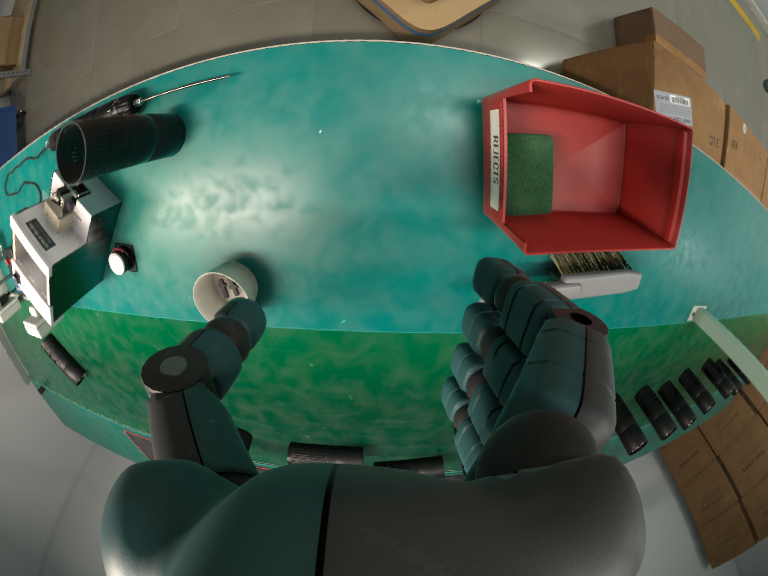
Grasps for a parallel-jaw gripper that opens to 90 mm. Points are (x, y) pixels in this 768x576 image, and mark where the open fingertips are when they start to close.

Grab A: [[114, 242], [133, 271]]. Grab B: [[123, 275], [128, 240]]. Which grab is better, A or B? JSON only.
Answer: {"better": "B", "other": "blocked"}

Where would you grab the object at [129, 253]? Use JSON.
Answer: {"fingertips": [[123, 278], [127, 235]]}

